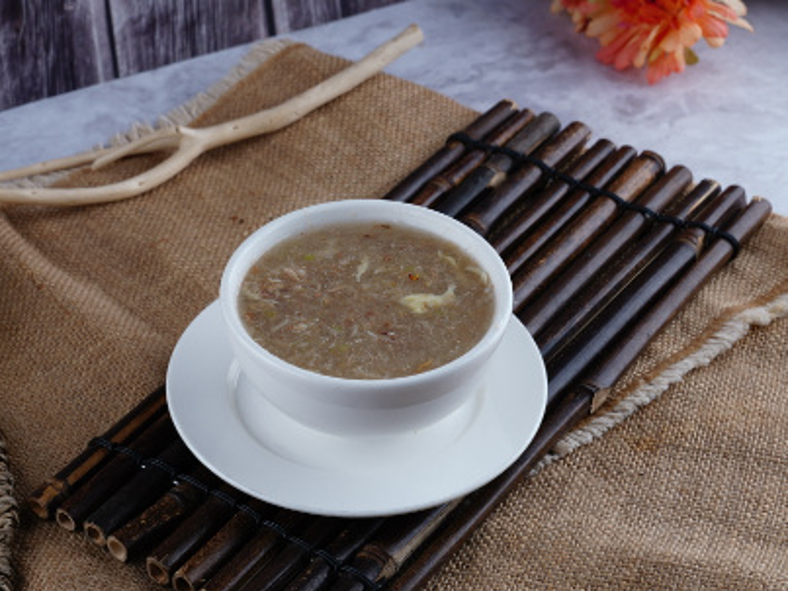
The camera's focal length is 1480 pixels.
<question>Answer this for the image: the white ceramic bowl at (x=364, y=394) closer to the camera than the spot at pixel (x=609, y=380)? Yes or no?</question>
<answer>yes</answer>
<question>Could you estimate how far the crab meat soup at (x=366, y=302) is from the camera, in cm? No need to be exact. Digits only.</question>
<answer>60</answer>
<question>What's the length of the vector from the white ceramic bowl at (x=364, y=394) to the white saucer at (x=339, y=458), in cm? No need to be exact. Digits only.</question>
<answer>4</answer>
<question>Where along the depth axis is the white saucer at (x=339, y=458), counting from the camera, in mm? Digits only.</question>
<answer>590</answer>
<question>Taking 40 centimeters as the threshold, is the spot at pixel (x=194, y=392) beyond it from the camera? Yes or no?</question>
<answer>yes</answer>
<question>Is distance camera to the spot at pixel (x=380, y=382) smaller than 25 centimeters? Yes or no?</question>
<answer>no</answer>
